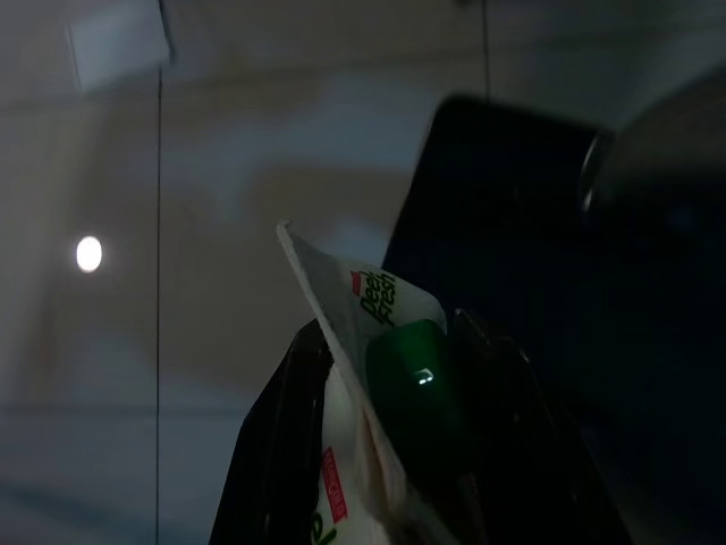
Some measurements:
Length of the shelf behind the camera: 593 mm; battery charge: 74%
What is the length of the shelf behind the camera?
593 mm

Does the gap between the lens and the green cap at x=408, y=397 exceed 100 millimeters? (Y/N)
N.

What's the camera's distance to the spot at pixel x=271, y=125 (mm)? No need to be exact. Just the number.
835

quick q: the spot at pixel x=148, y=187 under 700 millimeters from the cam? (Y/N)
N.

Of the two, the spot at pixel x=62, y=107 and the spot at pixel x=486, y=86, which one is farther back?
spot at pixel x=62, y=107

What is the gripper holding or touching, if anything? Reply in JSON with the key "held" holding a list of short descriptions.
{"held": ["white packaging with red and green print"]}

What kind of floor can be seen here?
A pale tiled floor

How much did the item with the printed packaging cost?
I can't tell from the photo what it cost.

